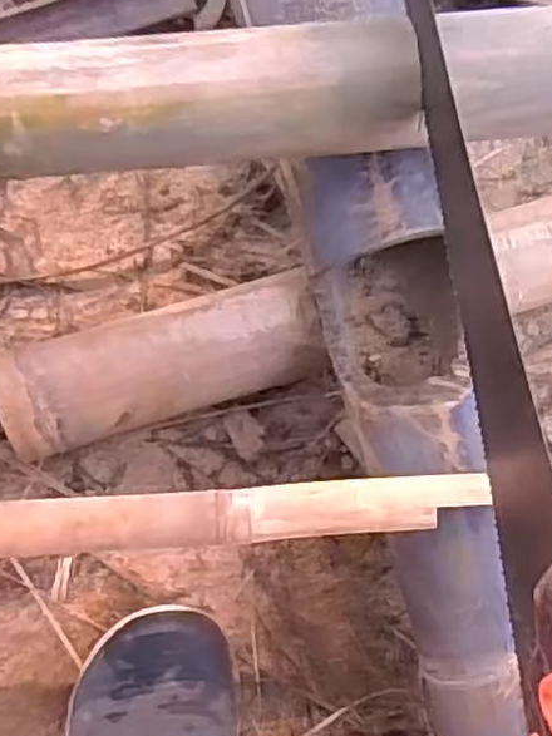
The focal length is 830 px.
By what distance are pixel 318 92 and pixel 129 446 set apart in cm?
27.7

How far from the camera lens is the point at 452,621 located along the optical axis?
1.523 ft

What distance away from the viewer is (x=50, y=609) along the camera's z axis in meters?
0.552

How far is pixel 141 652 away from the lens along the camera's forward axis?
0.517 m

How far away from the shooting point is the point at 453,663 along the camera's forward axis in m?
0.469

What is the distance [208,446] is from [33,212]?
201 millimetres

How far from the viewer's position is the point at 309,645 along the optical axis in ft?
1.877

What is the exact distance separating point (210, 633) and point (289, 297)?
22.8 cm

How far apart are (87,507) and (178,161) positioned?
0.175m

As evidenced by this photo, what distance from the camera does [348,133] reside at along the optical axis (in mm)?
407

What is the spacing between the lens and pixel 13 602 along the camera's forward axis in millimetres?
548

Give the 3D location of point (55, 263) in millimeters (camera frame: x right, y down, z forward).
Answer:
(-151, -69, 590)

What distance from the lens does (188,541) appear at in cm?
42.5

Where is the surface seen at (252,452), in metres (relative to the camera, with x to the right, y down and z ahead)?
(-0.016, 0.061, 0.577)

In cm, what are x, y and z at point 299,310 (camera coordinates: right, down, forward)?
(1.5, -3.5, 53.3)

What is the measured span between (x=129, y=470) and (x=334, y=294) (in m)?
0.187

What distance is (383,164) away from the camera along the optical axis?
460 millimetres
